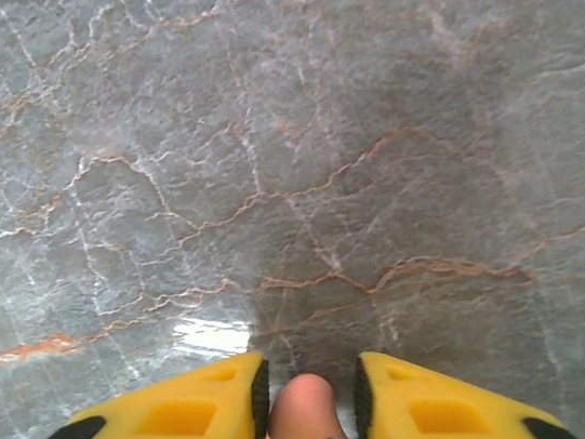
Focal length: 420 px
Camera distance of the spot at pixel x=307, y=51 in cm? Just the number. Answer: 8.1
Is the spot at pixel x=76, y=270 more distant from the camera than 8 centimeters? Answer: Yes
Give me the range from the camera to the coral earbud located at x=304, y=423. Give it in cm. Just the number. Answer: 8.5
How much distance lies between the table located at x=318, y=151 and the coral earbud located at x=304, y=423, point to point in cm? Just the number. Answer: 5.5
What's the as-the-crow-flies distance from the spot at pixel x=443, y=223 to the spot at pixel x=74, y=300 in cm? Just the number. Answer: 9.3
Tell me how far into the scene the table located at x=318, y=151 sits, measured from the camera. Give it in cm. Just the number. Answer: 8.5
Which is the far one, the spot at pixel x=74, y=300 or the spot at pixel x=443, y=223? Answer: spot at pixel x=74, y=300
What's the camera's distance to the spot at pixel x=472, y=65 in cm? Just the number. Answer: 7.4
